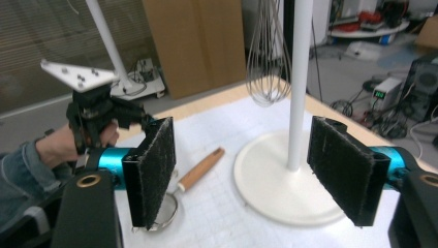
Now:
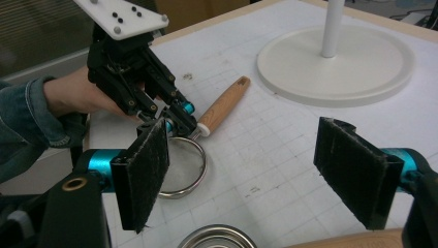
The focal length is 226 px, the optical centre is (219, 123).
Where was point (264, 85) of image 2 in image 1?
[238, 193]
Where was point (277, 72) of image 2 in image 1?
[249, 182]
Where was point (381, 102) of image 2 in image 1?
[330, 226]
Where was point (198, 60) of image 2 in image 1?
[186, 154]
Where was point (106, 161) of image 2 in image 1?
on the gripper
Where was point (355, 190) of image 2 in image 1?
on the gripper
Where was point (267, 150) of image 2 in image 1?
out of view
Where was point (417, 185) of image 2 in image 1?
on the gripper
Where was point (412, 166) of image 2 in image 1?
on the gripper
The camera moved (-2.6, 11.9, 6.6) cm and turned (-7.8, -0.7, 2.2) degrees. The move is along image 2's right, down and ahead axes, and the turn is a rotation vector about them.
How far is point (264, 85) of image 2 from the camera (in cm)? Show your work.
In image 1: (238, 193)
Lens distortion: small
Corrected for the turn = (238, 193) rotated by (7.8, 0.7, -2.2) degrees = (242, 160)
Disparity in y = 160 − 85 = 75 px
Pixels from centre = 160 − 123 = 37 px
Depth = (focal length × move down − pixels from centre × move ahead) / disparity = (226 × 11.9 − 37 × 6.6) / 75 = (2689.4 − 244.2) / 75 = 2445.2 / 75 = 32.6 cm
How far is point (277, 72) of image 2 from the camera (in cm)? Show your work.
In image 1: (249, 182)
Lens distortion: small
Corrected for the turn = (249, 182) rotated by (7.8, 0.7, -2.2) degrees = (253, 149)
Disparity in y = 149 − 72 = 77 px
Pixels from centre = 149 − 123 = 26 px
Depth = (focal length × move down − pixels from centre × move ahead) / disparity = (226 × 11.9 − 26 × 6.6) / 77 = (2689.4 − 171.6) / 77 = 2517.8 / 77 = 32.7 cm
